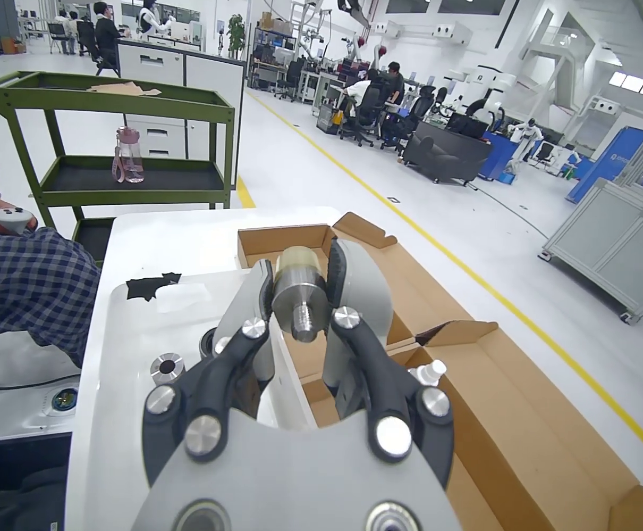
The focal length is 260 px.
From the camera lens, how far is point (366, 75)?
409.4 centimetres

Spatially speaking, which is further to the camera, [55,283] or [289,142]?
[289,142]

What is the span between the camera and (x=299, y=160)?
298.4cm

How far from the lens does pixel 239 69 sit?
1.567 meters

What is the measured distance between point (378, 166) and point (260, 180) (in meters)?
2.028

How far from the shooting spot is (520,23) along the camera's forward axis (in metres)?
4.146

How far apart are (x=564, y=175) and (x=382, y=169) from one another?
19.056ft

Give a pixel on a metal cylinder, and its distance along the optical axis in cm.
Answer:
(297, 296), 10.5 cm

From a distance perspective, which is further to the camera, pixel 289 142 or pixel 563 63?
pixel 563 63

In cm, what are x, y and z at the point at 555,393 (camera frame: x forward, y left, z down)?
(44.2, -41.6, 22.8)

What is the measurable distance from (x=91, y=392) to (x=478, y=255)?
2589 millimetres

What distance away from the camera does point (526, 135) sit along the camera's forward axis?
496.8 centimetres

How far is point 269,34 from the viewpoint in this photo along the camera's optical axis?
16.389 feet

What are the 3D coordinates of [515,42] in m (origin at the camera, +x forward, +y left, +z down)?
(4.286, -3.540, -4.036)

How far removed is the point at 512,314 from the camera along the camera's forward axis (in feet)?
5.605

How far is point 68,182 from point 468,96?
4564 millimetres

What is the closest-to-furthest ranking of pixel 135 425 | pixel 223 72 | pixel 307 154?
pixel 135 425 → pixel 223 72 → pixel 307 154

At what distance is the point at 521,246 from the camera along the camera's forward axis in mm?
2771
